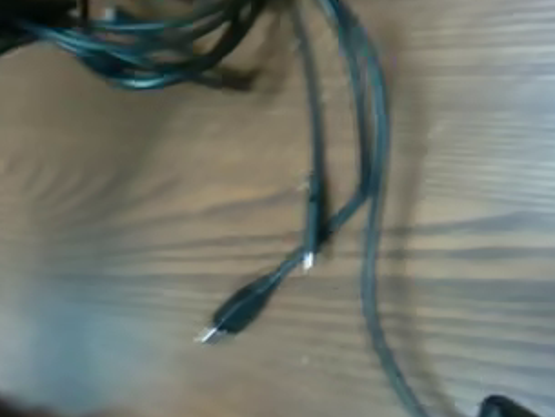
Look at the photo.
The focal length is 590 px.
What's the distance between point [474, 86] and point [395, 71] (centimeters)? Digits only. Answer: 3.2
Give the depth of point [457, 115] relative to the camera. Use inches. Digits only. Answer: 9.1
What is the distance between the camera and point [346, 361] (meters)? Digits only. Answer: 0.270
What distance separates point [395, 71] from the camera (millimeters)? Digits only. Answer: 244
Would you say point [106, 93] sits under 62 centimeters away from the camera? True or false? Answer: true
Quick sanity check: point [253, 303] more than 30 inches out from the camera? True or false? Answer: false
